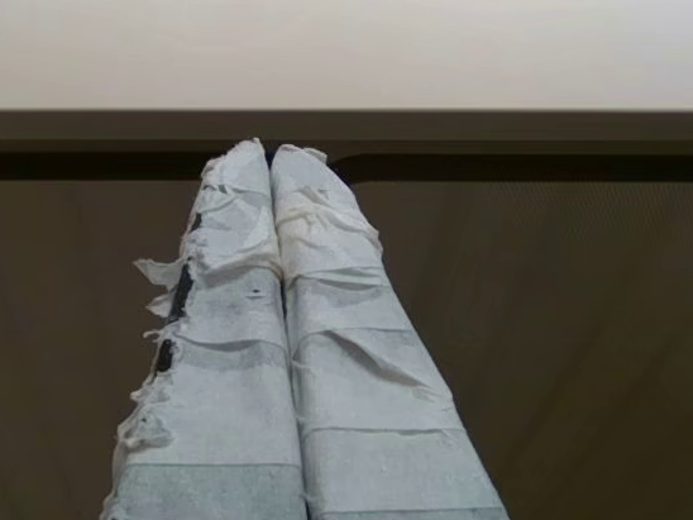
Give the depth of the point at (355,75) relative to the camera. Use centimetres. No need to be exact.
30
How far from the camera would you say the point at (55,182) is? Use centimetres. No need to be exact.
30
please estimate depth for the point at (159,41)
Use centimetres. No need to be exact.
31
How far away from the viewer does the point at (562,256) sit? Use centimetres. No need to be exact.
36
Does the point at (330,29) sit beyond the 52 cm mark from the camera?
no
depth from camera for the point at (655,458)
Use centimetres. No need to be exact.
54
What depth does the camera see the point at (52,49) at? Use centimetres. No need to be exact.
30
